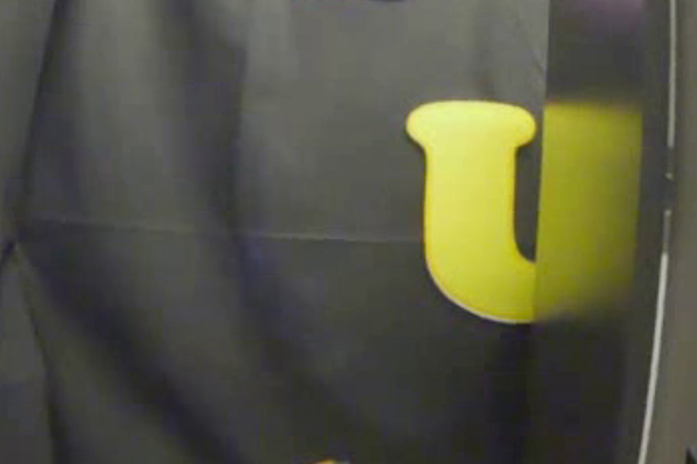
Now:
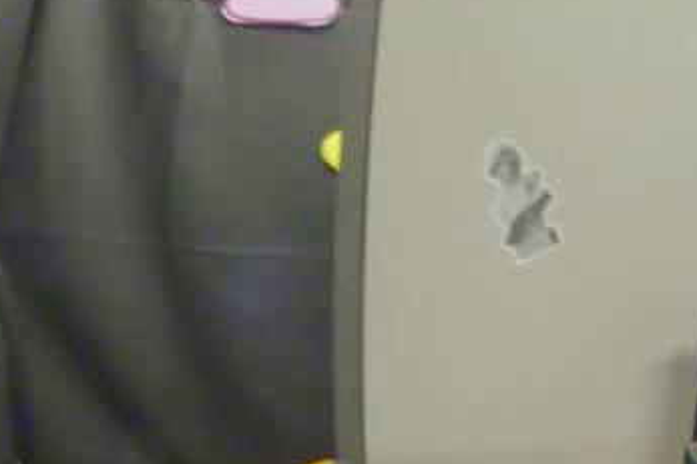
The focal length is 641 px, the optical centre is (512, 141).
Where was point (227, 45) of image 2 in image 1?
[297, 10]
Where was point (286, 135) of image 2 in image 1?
[366, 109]
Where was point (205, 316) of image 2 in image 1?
[278, 309]
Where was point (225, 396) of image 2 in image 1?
[300, 398]
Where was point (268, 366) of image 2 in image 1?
[349, 362]
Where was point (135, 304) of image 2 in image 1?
[196, 298]
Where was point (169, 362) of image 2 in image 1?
[236, 362]
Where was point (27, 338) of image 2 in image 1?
[63, 341]
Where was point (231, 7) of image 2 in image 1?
out of view
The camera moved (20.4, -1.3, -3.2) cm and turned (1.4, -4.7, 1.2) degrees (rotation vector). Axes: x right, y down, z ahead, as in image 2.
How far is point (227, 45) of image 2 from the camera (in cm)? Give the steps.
Match in image 1: (297, 10)
Lens distortion: too large to triangulate
Depth by eye ≈ 91.6 cm
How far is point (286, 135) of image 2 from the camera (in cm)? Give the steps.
Match in image 1: (366, 109)
Lens distortion: too large to triangulate
Depth by eye ≈ 90.1 cm
